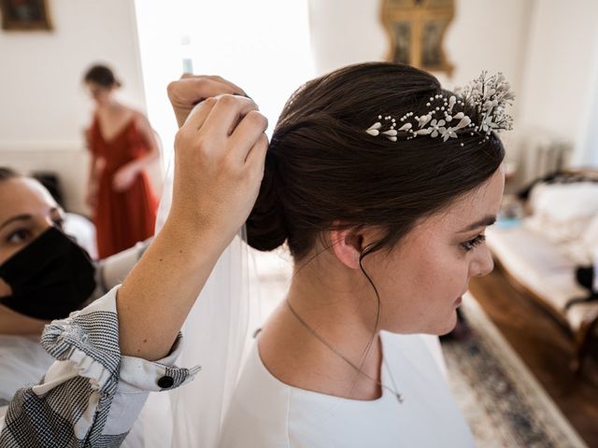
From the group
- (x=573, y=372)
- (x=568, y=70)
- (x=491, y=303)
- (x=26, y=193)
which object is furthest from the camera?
(x=568, y=70)

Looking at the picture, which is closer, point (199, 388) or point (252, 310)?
point (199, 388)

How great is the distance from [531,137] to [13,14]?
516 centimetres

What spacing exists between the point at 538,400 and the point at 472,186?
2.06 meters

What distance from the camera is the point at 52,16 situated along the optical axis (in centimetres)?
409

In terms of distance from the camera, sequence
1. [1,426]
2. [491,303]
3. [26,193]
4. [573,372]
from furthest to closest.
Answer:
1. [491,303]
2. [573,372]
3. [26,193]
4. [1,426]

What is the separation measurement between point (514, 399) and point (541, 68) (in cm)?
339

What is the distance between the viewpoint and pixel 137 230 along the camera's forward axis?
3.14m

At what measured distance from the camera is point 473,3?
4.07m

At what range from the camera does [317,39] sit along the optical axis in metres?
3.94

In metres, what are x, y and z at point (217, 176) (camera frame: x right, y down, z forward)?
(-0.10, -0.06, 0.52)

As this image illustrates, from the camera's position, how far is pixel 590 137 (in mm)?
3756

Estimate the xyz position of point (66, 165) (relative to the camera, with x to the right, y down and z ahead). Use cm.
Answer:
(-241, -61, 451)

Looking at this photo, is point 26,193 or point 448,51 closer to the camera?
point 26,193

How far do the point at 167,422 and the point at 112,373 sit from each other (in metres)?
0.43

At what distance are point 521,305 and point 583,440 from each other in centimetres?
129

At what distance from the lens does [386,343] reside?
1046 millimetres

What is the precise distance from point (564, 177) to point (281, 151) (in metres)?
3.50

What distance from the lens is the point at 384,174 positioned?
68cm

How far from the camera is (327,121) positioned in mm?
693

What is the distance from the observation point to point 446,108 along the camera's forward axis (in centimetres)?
69

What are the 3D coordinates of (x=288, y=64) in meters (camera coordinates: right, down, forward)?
(-0.05, -0.81, 2.21)

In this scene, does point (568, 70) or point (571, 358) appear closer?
point (571, 358)
